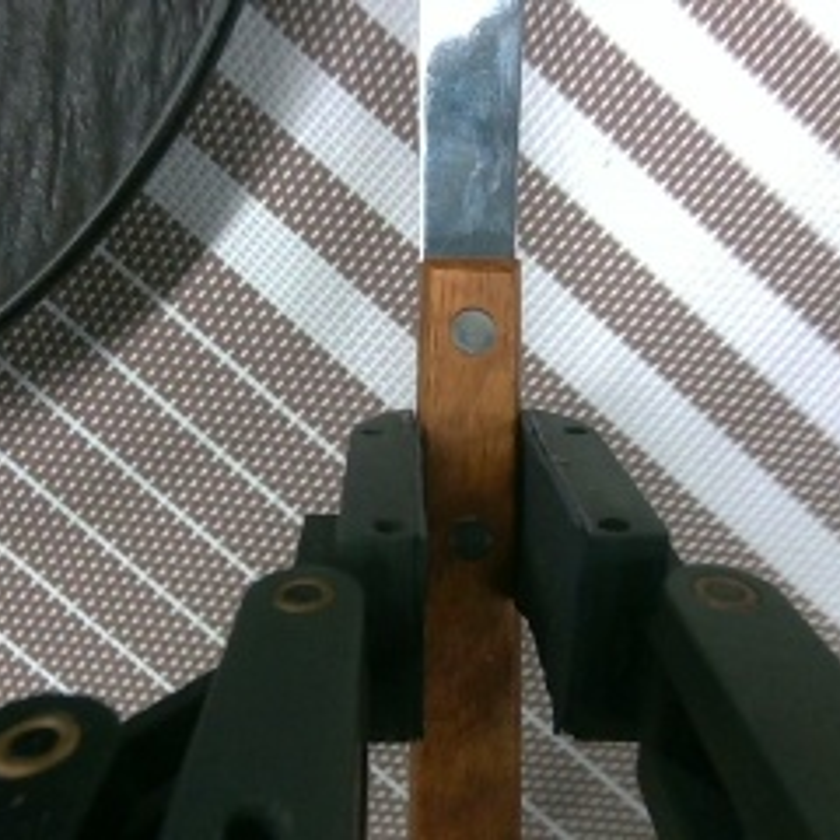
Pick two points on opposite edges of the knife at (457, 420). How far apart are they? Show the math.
Physical span ≈ 1.1 cm
Endpoints: (421, 420), (516, 420)
Span in the image = 516 - 421 = 95 px
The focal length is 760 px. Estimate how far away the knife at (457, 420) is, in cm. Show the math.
Distance from the camera = focal length * physical span / span in the image = 760 * 1.1 / 95 = 8.8 cm
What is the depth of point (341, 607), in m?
0.066
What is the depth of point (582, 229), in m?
0.132
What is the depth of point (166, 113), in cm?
10.9
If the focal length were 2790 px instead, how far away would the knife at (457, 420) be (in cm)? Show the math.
Distance from the camera = focal length * physical span / span in the image = 2790 * 1.1 / 95 = 32.3 cm
